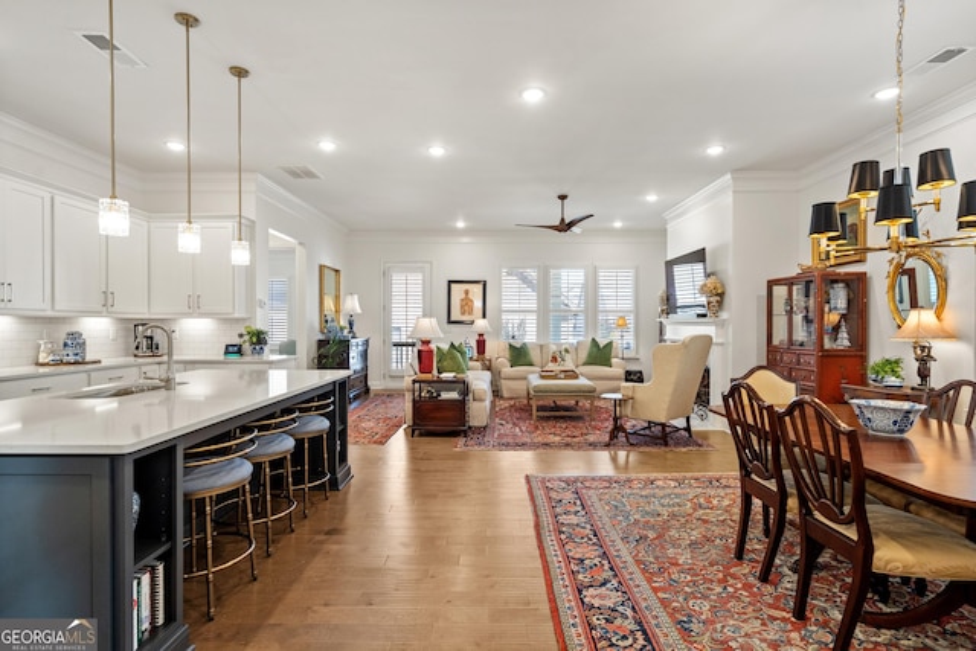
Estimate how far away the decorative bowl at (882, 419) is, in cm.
229.9
